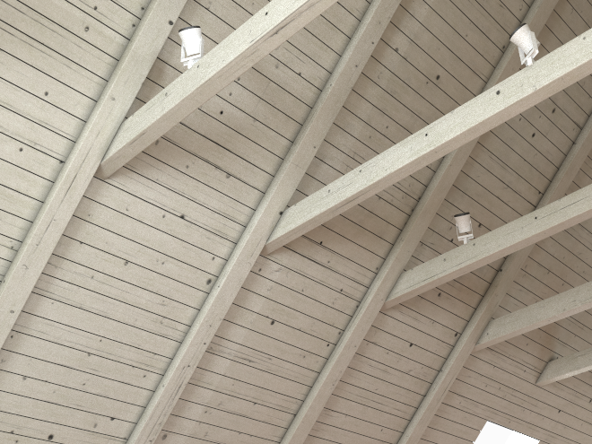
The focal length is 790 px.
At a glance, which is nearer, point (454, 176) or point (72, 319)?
point (72, 319)

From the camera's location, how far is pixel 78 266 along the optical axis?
2.31 m

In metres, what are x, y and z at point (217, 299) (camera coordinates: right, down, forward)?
(-0.25, 0.25, 2.53)

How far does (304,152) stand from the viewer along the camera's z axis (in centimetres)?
252

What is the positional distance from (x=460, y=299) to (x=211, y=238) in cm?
119

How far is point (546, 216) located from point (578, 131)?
0.84 meters

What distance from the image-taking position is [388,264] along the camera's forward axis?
9.44ft

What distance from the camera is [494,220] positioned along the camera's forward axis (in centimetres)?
314

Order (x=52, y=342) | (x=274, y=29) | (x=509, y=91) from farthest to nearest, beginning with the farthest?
(x=52, y=342) → (x=509, y=91) → (x=274, y=29)

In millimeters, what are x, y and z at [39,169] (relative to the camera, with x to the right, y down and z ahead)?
(-673, -133, 2169)

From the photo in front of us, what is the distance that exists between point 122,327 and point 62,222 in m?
0.41

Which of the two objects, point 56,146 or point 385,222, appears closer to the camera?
point 56,146

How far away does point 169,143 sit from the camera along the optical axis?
7.64ft

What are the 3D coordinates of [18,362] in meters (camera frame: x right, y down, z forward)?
(-0.79, 0.41, 2.31)

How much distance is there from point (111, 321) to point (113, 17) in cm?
87

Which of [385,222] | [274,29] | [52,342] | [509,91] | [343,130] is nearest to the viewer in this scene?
[274,29]

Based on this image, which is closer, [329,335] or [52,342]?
[52,342]

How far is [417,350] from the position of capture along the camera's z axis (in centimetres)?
316

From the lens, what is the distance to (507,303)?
132 inches

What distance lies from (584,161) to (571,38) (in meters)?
0.55

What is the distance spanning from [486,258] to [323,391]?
31.0 inches

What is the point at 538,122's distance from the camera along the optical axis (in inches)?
121

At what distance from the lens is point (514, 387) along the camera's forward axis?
3.58 meters
